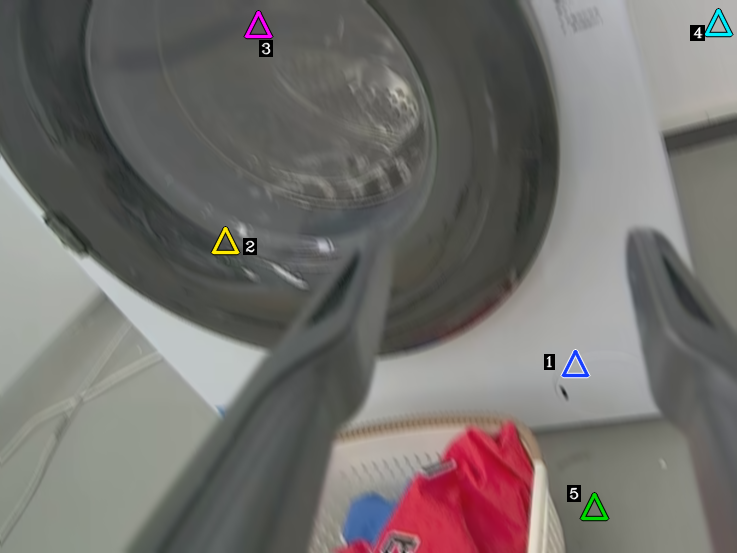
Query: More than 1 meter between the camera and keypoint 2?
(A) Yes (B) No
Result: B
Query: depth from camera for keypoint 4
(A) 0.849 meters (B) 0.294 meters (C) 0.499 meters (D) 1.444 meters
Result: A
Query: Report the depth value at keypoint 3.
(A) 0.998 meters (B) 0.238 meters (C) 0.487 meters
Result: C
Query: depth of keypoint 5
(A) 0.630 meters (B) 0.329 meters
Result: A
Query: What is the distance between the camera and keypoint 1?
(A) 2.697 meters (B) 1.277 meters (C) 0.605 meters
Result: C
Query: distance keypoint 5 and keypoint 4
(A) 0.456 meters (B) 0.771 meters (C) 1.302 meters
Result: B
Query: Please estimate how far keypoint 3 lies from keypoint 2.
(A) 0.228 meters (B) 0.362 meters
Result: A
